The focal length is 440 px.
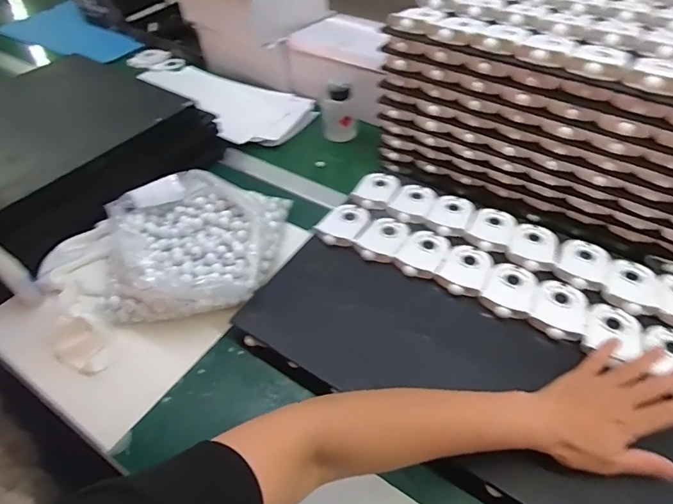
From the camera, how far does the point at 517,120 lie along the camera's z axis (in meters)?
0.58

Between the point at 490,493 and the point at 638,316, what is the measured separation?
0.28 m

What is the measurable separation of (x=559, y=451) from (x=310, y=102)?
78.8cm

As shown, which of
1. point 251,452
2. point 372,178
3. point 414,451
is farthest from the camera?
point 372,178

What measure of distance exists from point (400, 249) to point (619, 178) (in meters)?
0.29

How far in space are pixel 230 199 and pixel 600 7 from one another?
581mm

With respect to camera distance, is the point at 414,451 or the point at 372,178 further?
the point at 372,178

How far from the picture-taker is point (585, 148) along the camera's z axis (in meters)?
0.56

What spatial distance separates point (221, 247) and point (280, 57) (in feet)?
1.83

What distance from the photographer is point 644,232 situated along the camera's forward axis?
1.977 feet

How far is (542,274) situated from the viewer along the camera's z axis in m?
0.57

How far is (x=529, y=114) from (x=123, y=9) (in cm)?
121.4

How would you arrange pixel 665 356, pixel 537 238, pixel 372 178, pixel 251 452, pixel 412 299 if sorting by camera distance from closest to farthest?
pixel 251 452 → pixel 665 356 → pixel 412 299 → pixel 537 238 → pixel 372 178

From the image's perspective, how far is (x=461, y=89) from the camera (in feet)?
2.03

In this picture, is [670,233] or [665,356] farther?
[670,233]

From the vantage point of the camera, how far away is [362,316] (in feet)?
1.78

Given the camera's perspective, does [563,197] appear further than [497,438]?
Yes

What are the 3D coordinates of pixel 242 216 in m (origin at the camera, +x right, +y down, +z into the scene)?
(-0.139, -0.052, 0.653)

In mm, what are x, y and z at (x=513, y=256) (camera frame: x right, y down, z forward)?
(236, 6, 589)

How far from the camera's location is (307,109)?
93.3cm

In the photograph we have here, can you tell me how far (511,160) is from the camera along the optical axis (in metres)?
0.63

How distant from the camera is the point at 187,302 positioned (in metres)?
0.54

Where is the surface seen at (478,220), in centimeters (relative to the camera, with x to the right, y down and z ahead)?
(20.7, -4.6, 64.5)
